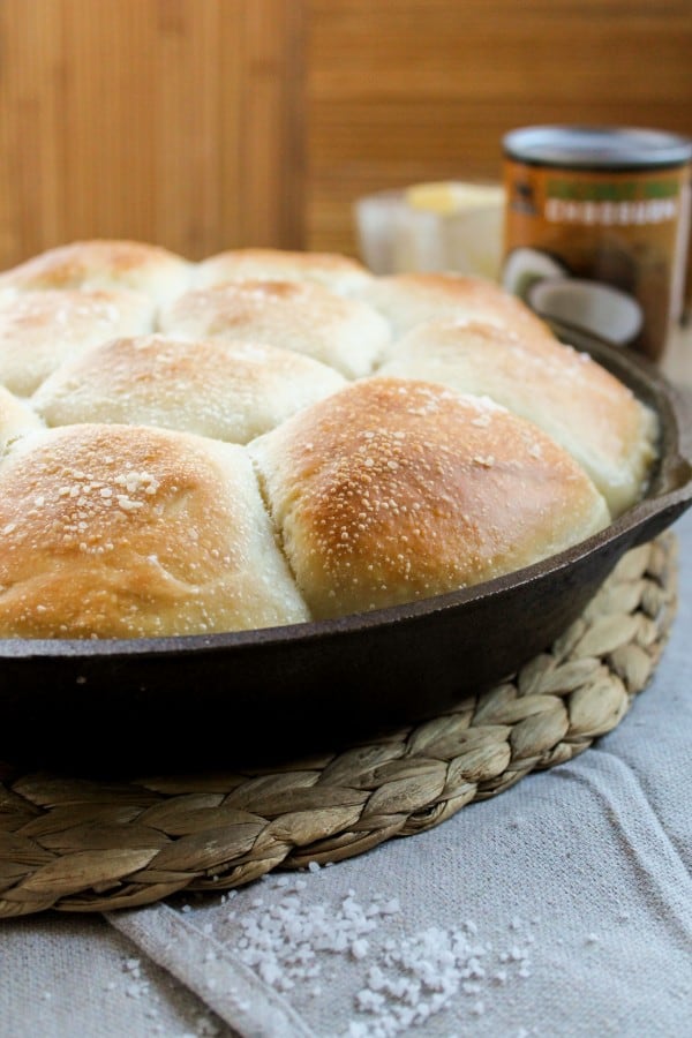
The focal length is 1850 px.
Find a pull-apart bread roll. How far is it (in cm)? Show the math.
Position in the image: (415, 494)
Opposite edges: (266, 497), (599, 494)
Size in pixels = sqrt((599 - 266)^2 + (497 - 494)^2) = 333 px
Actual size ≈ 7.8 cm
Depth = focal length * actual size / size in pixels = 1850 * 7.8 / 333 = 43.3 cm
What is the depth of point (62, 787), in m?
0.419
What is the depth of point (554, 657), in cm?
47.7
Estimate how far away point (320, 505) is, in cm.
42.5
